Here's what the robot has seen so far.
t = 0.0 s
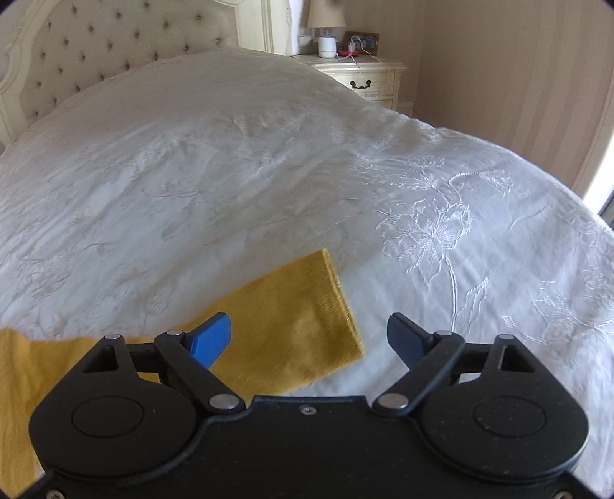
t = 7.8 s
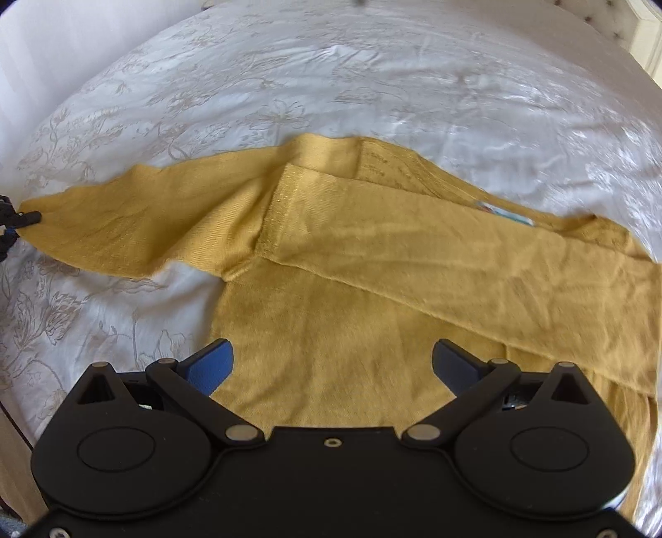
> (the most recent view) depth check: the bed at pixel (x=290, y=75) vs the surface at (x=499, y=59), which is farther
The surface at (x=499, y=59).
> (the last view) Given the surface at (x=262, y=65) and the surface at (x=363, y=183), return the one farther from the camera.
The surface at (x=262, y=65).
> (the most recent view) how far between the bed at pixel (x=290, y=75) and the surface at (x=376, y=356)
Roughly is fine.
37 centimetres.
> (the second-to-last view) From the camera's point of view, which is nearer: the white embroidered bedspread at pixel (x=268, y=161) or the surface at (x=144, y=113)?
The white embroidered bedspread at pixel (x=268, y=161).
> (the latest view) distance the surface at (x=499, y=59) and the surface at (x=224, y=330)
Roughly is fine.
64 centimetres.
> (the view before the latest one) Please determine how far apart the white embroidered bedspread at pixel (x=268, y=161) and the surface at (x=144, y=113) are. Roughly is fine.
60 centimetres.
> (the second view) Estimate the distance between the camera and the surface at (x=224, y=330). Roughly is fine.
19 centimetres.
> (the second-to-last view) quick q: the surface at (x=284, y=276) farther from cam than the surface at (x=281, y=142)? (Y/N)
N.
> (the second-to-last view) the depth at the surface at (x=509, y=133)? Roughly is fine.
90 centimetres.
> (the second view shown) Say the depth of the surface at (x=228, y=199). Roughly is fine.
24 centimetres.
